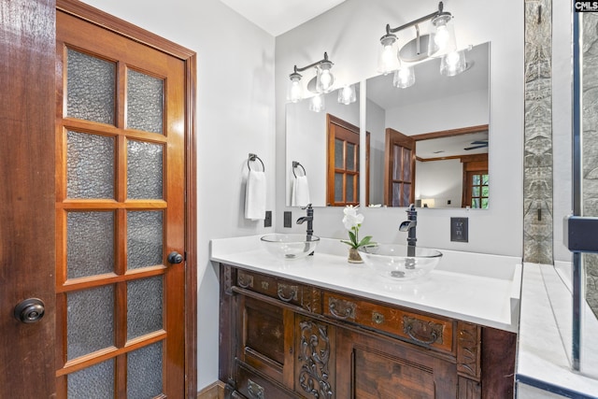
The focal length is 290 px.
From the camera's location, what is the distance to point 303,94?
2.02m

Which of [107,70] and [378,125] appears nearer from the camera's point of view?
[107,70]

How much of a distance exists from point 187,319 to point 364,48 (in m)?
1.89

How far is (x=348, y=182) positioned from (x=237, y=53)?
112cm

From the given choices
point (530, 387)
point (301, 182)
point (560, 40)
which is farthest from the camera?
point (301, 182)

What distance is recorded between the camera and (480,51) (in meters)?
1.35

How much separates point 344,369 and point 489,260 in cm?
81

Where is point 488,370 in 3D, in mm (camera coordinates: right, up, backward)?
(570, -515, -867)

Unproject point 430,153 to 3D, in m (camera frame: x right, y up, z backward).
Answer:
(0.69, 0.24, -1.51)

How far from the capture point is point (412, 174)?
157cm

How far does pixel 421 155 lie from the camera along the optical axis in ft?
5.05

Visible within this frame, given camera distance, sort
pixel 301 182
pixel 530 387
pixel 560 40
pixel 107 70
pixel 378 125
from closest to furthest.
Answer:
1. pixel 530 387
2. pixel 560 40
3. pixel 107 70
4. pixel 378 125
5. pixel 301 182

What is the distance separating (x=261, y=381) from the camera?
1.47 meters

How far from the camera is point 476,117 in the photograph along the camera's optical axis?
1.37 m

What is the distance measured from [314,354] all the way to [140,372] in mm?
896

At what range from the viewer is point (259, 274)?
1492 mm

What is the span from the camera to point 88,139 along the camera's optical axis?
4.20 ft

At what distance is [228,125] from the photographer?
1.83 meters

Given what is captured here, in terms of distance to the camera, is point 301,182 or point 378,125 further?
point 301,182

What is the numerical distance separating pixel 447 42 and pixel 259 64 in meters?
1.22

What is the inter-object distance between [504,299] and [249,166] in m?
1.53

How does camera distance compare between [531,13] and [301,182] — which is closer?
[531,13]

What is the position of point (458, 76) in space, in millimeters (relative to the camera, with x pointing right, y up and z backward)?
(785, 608, -1418)
